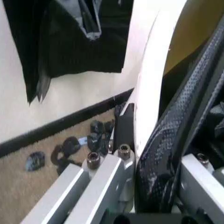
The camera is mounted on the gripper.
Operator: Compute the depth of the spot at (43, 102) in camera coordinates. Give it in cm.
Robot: Roughly 49.3 cm
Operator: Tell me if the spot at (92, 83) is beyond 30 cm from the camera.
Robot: Yes
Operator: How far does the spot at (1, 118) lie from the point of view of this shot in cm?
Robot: Roughly 43.7 cm
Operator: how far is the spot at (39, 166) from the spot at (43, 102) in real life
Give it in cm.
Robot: Roughly 17.6 cm
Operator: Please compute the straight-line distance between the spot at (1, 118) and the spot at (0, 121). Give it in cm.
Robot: Roughly 0.7 cm
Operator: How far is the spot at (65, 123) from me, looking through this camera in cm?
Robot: Roughly 60.1 cm
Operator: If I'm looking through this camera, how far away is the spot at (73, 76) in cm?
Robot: Roughly 50.8 cm
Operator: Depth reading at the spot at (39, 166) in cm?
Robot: Roughly 54.1 cm
